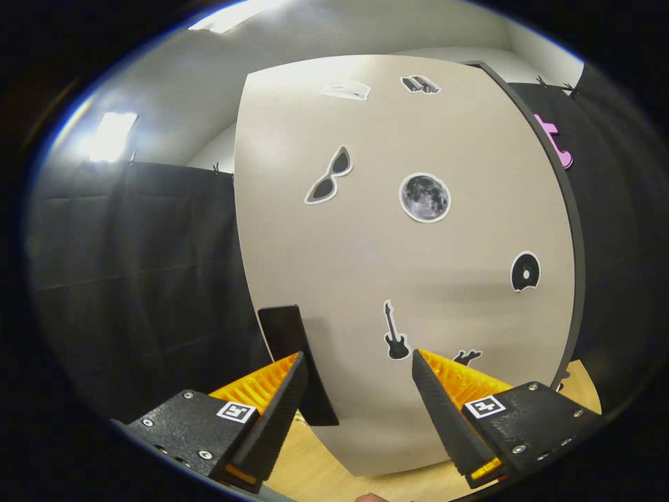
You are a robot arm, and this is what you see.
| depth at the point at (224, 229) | 1.2 m |
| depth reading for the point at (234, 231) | 1.3 m |
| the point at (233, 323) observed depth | 1.1 m |
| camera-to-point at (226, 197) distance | 1.3 m |
